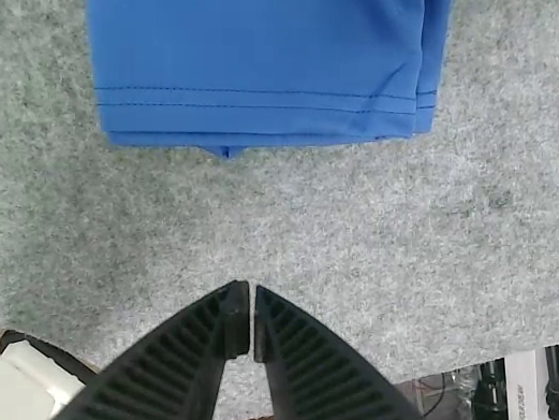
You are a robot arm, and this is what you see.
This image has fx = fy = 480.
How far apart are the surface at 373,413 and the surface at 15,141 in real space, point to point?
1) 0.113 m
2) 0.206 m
2
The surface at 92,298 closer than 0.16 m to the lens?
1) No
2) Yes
1
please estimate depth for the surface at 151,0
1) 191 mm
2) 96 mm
1
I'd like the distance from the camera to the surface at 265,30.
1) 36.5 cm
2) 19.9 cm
2
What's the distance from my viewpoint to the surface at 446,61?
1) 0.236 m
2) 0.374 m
1
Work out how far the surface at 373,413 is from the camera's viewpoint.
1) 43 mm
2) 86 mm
2
